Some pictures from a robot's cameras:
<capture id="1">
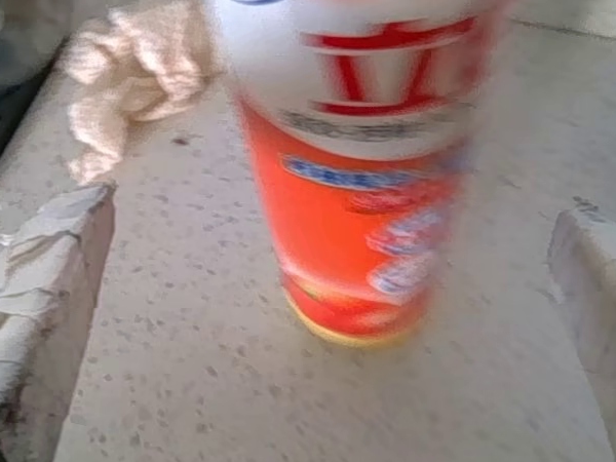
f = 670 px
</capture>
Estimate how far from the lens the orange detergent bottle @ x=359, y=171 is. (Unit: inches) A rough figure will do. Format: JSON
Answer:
{"value_in": 6}
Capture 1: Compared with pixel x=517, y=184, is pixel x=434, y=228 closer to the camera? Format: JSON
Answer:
{"value": true}
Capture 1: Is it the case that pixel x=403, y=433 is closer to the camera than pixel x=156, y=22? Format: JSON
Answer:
{"value": true}
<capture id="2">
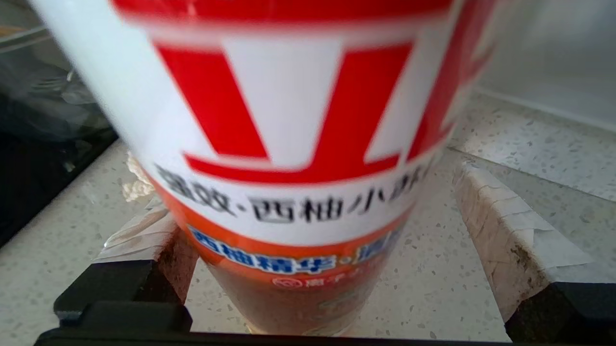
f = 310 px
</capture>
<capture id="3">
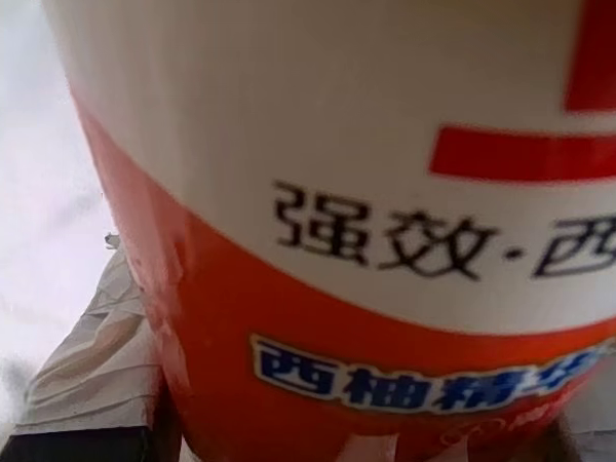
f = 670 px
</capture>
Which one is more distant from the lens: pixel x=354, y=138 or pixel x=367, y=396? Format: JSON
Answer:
{"value": "pixel x=367, y=396"}
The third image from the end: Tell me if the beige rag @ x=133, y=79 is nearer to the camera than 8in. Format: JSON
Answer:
{"value": false}
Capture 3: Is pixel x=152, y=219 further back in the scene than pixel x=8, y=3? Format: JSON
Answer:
{"value": false}
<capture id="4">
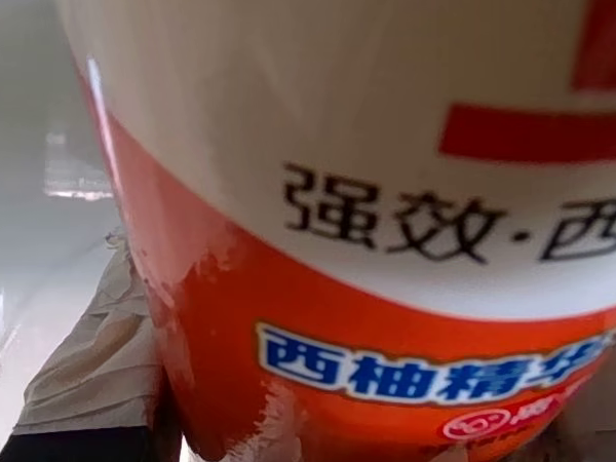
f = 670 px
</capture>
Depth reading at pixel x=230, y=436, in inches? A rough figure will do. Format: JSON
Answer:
{"value_in": 3}
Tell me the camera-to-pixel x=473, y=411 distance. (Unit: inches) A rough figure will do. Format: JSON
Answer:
{"value_in": 3}
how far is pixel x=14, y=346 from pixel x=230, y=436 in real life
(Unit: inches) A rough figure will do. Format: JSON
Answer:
{"value_in": 13}
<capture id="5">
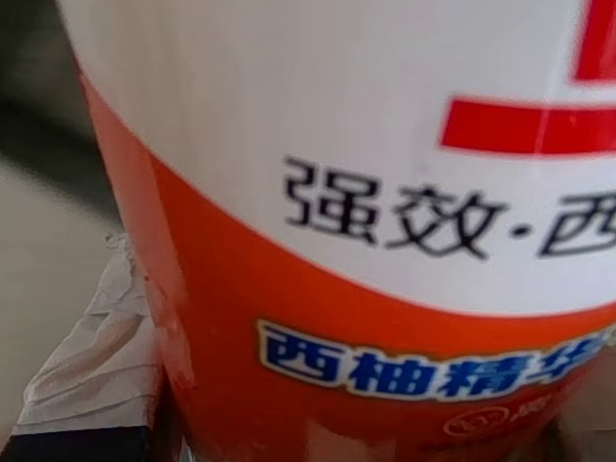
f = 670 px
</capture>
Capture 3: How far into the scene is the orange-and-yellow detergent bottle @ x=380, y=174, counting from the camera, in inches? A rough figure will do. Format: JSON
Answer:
{"value_in": 2}
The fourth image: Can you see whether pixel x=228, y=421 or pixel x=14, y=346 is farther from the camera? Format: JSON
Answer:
{"value": "pixel x=14, y=346"}
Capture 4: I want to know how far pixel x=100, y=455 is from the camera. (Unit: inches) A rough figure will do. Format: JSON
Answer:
{"value_in": 3}
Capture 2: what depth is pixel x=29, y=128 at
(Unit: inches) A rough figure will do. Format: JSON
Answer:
{"value_in": 8}
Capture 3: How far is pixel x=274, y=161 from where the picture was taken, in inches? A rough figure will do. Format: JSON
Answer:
{"value_in": 2}
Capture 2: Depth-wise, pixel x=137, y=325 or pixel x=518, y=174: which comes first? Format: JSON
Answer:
{"value": "pixel x=137, y=325"}
